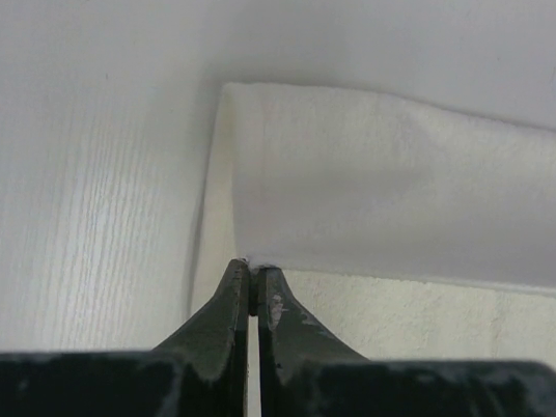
Depth reading at the spot at (196, 342)?
80 mm.
Find the depth of the spot at (37, 10).
212 mm.
Distance between the spot at (357, 239) and the spot at (37, 10) please
197 mm.
Under 90 mm from the camera, the spot at (22, 44)? True or false?
False.
